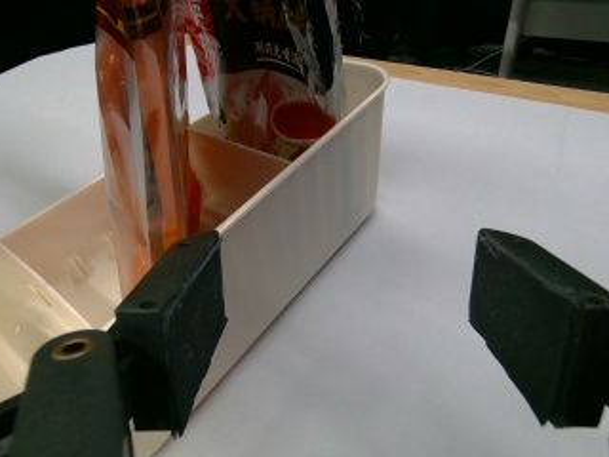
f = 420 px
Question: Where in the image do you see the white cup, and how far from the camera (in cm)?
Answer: not in view

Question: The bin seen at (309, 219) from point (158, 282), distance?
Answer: 12.9 centimetres

